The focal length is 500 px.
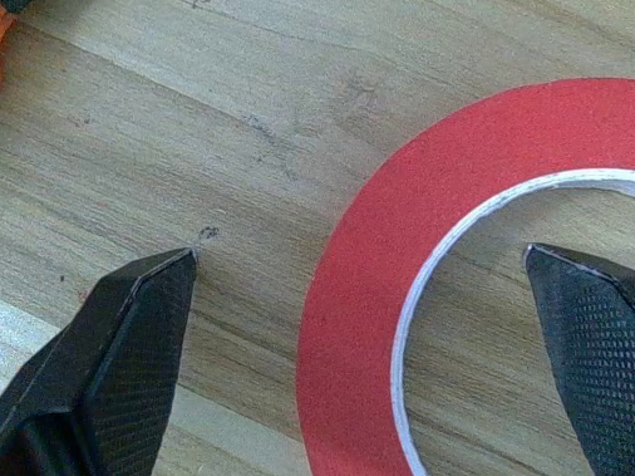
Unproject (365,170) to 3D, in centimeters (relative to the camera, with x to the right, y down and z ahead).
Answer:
(1.0, -1.5, 10.8)

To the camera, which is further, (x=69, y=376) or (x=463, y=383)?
(x=463, y=383)

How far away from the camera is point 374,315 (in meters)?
0.097

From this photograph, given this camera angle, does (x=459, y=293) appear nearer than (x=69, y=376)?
No

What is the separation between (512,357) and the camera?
0.347ft

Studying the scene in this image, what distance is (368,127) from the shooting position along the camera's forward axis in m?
0.108

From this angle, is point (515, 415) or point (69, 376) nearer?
point (69, 376)

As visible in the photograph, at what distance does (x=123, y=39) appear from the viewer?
4.25 inches

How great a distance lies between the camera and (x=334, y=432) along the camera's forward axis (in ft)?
0.313

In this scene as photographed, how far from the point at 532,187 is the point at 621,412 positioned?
0.045 meters

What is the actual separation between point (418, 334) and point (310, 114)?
0.053 meters

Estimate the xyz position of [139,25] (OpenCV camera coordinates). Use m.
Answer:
(-0.040, -0.047, 0.108)

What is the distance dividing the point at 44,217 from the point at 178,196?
1.18 inches

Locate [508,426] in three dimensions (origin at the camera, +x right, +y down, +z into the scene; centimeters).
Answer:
(4.0, 4.0, 10.5)

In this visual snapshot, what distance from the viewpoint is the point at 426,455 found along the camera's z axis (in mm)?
105

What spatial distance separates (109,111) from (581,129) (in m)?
0.100

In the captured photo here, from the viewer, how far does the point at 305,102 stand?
0.356 feet

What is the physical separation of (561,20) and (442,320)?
71 millimetres

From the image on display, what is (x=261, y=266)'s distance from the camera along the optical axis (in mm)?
107

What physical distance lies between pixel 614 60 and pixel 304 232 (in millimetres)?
78

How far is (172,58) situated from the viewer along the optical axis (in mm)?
108
